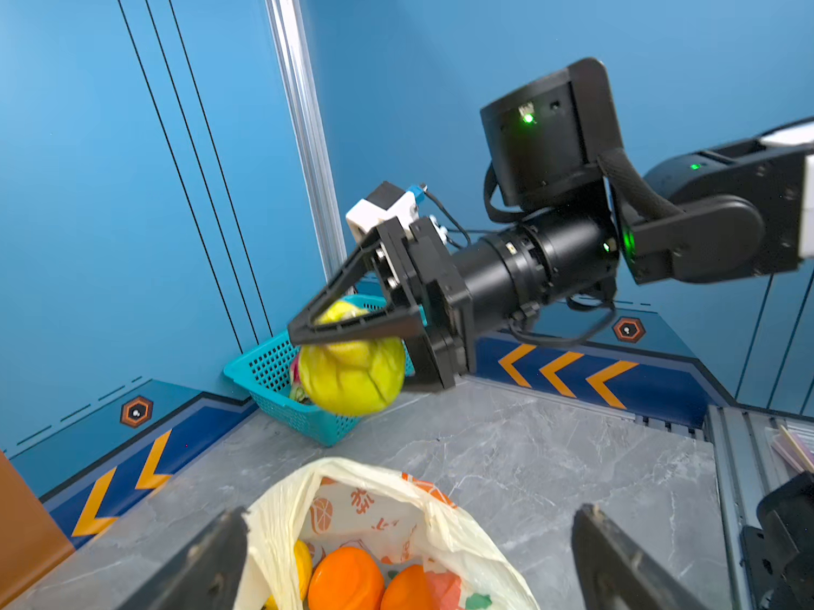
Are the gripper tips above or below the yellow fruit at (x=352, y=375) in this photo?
below

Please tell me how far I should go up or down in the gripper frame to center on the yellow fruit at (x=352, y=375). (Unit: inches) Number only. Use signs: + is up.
-1.6

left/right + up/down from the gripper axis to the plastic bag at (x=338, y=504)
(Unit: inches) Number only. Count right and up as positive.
[-2.7, -8.8]

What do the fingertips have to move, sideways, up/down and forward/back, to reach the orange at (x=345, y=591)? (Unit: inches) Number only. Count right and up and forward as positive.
[-2.4, -11.7, +5.8]

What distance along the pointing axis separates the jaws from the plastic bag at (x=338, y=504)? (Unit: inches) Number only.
7.2

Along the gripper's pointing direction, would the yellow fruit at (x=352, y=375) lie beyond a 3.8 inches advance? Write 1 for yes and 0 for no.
1

